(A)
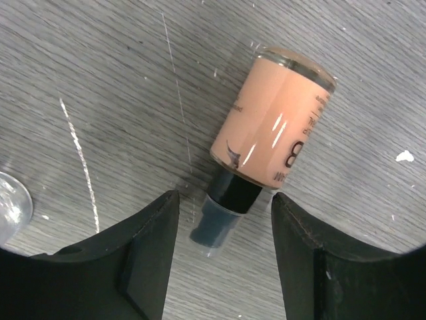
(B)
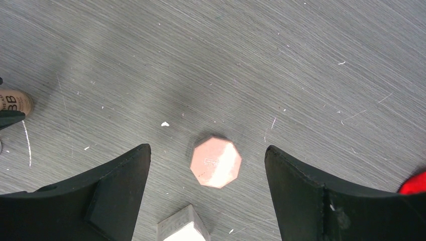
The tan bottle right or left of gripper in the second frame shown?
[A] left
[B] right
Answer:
[A]
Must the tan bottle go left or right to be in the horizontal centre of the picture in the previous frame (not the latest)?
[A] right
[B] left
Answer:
[B]
